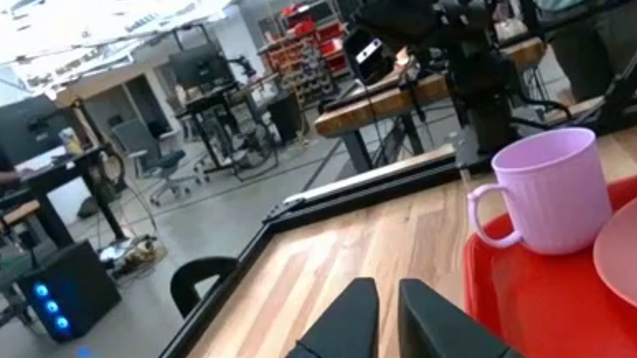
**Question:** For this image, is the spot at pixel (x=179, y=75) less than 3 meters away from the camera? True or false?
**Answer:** False

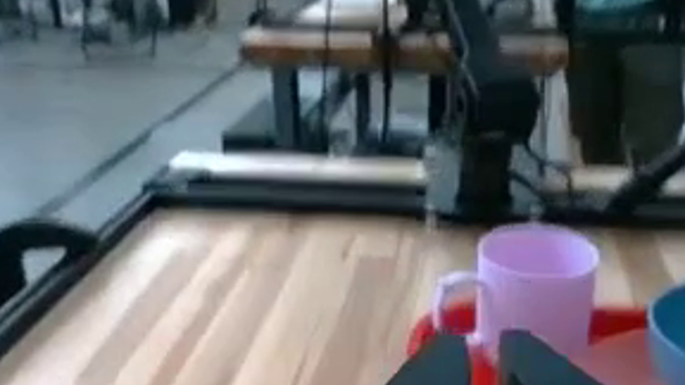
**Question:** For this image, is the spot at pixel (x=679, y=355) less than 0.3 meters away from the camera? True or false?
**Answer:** False

